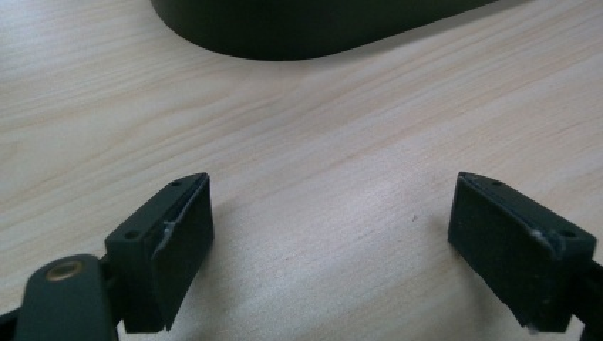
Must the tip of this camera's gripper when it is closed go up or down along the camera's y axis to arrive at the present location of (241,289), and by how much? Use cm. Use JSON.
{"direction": "down", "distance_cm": 2.9}

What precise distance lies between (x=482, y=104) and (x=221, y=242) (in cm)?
12.0

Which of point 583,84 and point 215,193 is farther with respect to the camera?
point 583,84

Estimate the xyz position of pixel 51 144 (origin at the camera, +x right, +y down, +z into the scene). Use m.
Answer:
(-0.098, -0.010, 0.119)

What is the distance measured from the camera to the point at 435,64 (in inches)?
5.58

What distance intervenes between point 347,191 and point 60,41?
0.506 ft

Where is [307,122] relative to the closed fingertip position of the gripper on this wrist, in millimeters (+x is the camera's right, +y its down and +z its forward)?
(-7, -27, 12)

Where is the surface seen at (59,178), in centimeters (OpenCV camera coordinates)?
(-8.9, 0.3, 11.2)

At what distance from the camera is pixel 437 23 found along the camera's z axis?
0.156m

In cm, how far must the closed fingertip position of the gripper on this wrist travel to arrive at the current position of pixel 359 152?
2.0

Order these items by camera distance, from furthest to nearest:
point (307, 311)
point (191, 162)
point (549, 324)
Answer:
point (191, 162) > point (307, 311) > point (549, 324)

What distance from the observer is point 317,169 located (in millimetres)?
115

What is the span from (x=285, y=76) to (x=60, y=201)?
9.9cm

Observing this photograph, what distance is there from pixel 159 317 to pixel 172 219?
0.065 ft

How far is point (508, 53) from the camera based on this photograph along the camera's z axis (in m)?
0.146

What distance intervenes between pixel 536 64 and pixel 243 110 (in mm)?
137

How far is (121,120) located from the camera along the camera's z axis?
12.5cm

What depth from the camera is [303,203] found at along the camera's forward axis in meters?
0.109

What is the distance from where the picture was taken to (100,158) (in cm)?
11.7

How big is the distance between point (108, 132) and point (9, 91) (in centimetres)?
5.3

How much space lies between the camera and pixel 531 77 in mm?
139

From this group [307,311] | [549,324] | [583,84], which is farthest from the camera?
[583,84]

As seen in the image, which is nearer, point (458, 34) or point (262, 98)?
point (262, 98)

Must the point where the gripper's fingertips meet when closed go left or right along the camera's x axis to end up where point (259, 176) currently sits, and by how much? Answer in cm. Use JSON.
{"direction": "left", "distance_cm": 2.5}

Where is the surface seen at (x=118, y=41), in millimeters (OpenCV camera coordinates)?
(-88, -62, 148)

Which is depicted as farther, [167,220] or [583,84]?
[583,84]

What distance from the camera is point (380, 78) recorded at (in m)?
0.137
